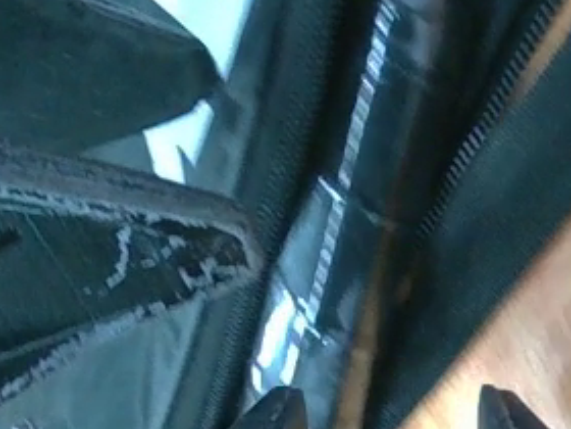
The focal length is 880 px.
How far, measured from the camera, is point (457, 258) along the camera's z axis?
0.15m

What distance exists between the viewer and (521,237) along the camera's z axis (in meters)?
0.14

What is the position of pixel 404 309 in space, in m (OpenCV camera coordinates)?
(0.023, 0.018, 0.164)

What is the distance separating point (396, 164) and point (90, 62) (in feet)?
0.19

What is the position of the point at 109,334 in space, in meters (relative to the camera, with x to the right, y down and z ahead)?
(-0.026, 0.018, 0.135)

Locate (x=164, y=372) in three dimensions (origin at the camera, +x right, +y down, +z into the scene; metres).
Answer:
(-0.028, 0.038, 0.212)

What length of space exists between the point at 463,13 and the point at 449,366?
6.6cm

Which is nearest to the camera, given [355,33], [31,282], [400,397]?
[31,282]

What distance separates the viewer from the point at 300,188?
0.526ft

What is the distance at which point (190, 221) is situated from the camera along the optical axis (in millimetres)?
126

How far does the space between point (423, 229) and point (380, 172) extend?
0.049 feet

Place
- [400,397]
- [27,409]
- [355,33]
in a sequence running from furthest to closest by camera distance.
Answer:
[27,409] → [400,397] → [355,33]

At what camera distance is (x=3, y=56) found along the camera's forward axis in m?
0.16

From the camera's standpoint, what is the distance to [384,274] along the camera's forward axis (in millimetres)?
154

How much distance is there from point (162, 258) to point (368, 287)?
4.2cm

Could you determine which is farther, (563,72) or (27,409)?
(27,409)

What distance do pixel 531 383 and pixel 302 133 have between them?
6.0 centimetres

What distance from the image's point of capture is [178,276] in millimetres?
132

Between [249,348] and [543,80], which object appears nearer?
[543,80]

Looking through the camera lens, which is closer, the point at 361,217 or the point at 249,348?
the point at 361,217

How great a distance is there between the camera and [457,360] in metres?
0.16

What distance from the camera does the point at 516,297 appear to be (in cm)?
14.9
